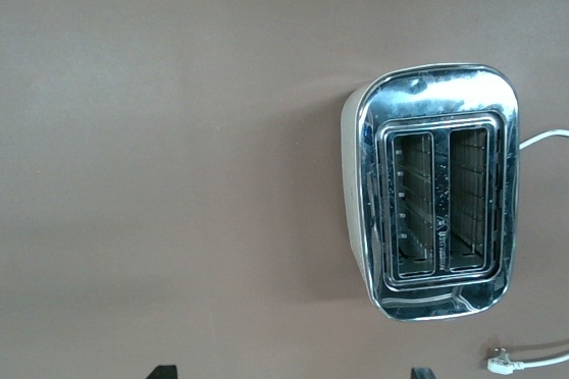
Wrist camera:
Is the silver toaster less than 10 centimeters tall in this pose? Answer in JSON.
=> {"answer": false}
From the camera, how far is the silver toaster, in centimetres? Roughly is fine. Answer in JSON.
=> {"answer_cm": 37}
